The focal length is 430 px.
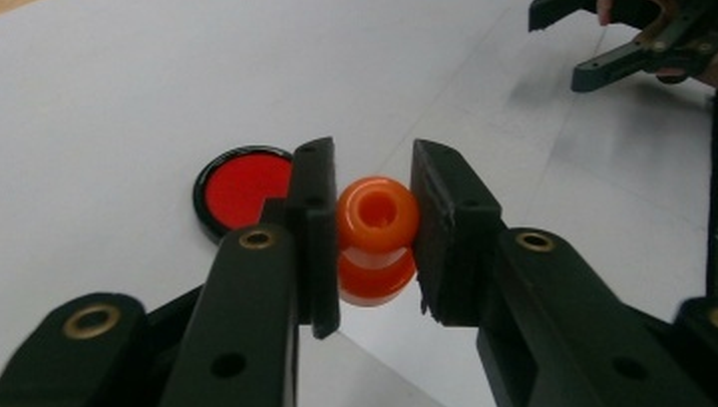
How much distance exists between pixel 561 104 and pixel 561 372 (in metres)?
0.340

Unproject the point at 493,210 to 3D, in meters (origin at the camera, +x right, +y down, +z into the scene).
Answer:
(0.025, 0.001, 0.083)

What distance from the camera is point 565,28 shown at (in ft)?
1.429

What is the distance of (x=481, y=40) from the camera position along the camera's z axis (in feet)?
1.295

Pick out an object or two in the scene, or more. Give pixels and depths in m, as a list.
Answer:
- orange stamp (375, 240): 0.099 m

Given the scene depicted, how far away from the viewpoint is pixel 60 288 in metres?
0.192

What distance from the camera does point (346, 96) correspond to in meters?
0.313

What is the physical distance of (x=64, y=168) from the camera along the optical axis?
0.764 ft

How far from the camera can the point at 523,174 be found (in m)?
0.293

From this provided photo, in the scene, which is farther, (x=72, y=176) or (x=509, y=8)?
(x=509, y=8)

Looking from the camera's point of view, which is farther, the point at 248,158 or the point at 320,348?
the point at 248,158

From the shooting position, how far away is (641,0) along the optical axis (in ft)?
1.079

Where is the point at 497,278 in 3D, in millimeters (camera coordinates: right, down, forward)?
(25, 14, 79)

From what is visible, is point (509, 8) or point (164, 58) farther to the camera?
point (509, 8)

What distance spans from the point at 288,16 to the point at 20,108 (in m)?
0.208

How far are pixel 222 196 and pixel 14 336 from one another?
0.108m

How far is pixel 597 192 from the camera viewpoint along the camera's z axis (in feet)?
0.967

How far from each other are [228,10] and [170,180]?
0.611ft
